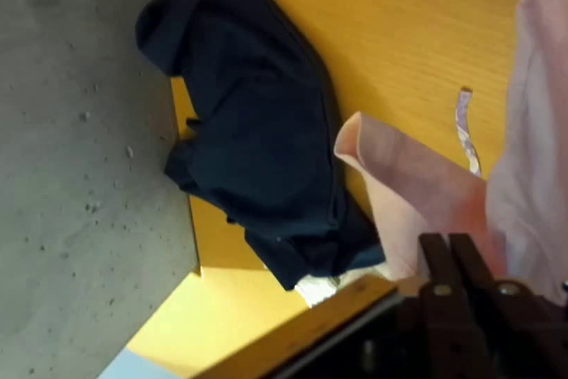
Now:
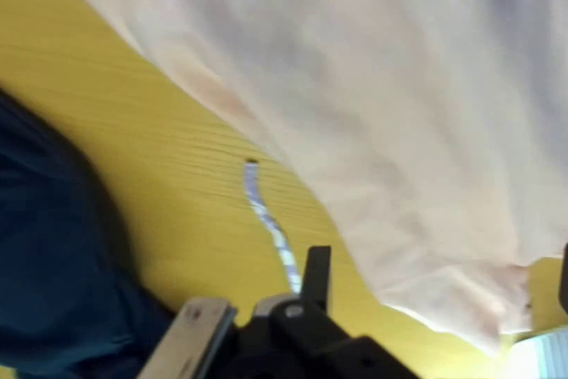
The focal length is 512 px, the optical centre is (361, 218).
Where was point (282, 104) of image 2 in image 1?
[510, 39]
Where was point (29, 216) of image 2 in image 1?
[279, 111]
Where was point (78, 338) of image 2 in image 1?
[299, 216]
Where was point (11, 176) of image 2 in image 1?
[271, 77]
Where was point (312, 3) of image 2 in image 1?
out of view
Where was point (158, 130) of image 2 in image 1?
[392, 51]
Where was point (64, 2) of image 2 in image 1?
out of view
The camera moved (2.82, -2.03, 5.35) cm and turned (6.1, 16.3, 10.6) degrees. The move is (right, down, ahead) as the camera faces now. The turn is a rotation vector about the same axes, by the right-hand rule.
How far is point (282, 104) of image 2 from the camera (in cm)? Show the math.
In image 1: (510, 39)
Lens distortion: small
Corrected for the turn = (510, 39) rotated by (-6.1, -16.3, -10.6) degrees = (331, 93)
Shift in x = 331 - 282 = 49 px
Pixels from centre = 331 - 361 = -30 px
Depth = (focal length · move right - pixels from centre · move ahead) / shift = (512 · 2.82 - (-30) · 5.35) / 49 = (1443.84 - (-160.5)) / 49 = 1604.34 / 49 = 32.7 cm
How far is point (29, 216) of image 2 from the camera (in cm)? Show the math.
In image 1: (279, 111)
Lens distortion: small
Corrected for the turn = (279, 111) rotated by (-6.1, -16.3, -10.6) degrees = (106, 192)
Shift in x = 106 - 29 = 77 px
Pixels from centre = 106 - 361 = -255 px
Depth = (focal length · move right - pixels from centre · move ahead) / shift = (512 · 2.82 - (-255) · 5.35) / 77 = (1443.84 - (-1364.25)) / 77 = 2808.09 / 77 = 36.5 cm
